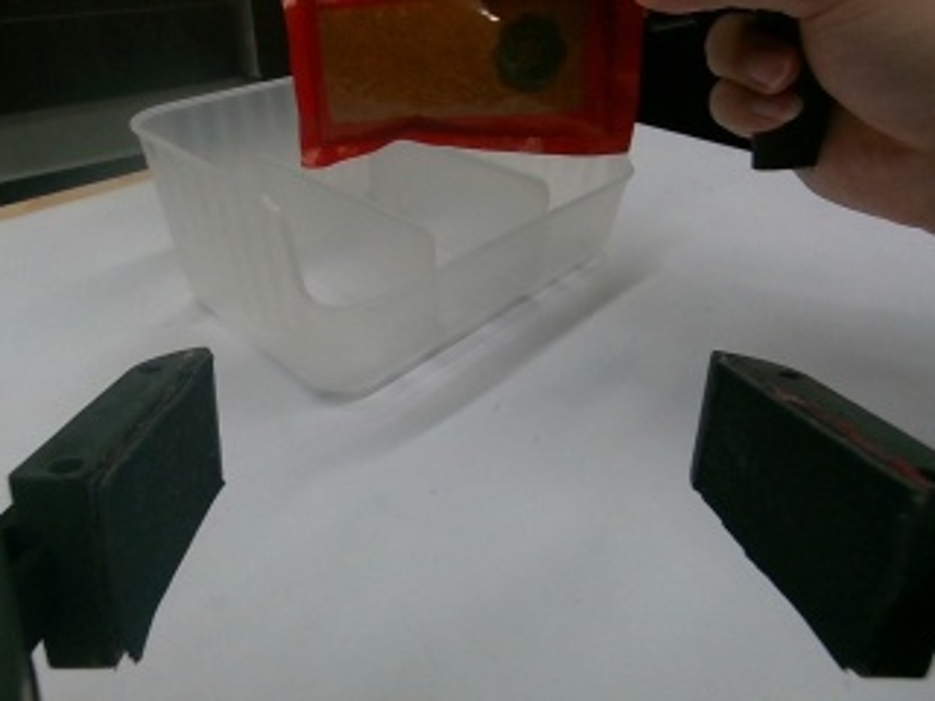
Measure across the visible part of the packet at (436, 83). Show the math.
True size ≈ 14.7 cm
Edges: (296, 83), (638, 83)
Size in the image = 638 - 296 = 342 px
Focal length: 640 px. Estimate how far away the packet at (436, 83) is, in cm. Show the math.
Distance = focal length × true size / size in the image = 640 × 14.7 / 342 = 27.5 cm
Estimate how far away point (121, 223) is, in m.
0.402
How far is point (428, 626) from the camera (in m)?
0.190
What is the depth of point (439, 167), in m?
0.339
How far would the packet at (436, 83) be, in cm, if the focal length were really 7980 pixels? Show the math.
Distance = focal length × true size / size in the image = 7980 × 14.7 / 342 = 343.0 cm
